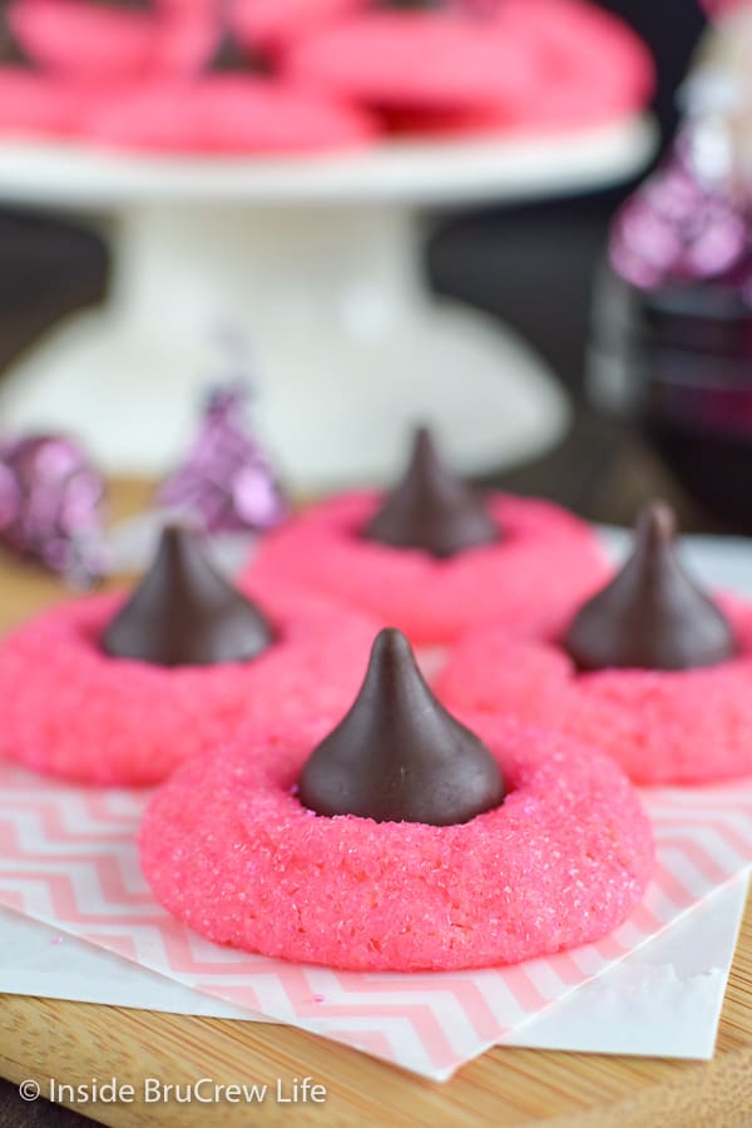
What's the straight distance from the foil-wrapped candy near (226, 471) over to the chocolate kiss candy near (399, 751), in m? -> That's roughly 0.14 meters.
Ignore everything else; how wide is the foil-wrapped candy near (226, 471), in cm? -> Just about 2 centimeters.
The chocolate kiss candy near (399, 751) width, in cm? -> Approximately 2 centimeters.
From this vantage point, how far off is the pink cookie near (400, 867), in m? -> 0.28 meters.
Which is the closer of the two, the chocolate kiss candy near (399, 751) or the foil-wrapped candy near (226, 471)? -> I'd say the chocolate kiss candy.
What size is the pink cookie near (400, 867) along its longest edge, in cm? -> My estimate is 5 centimeters.
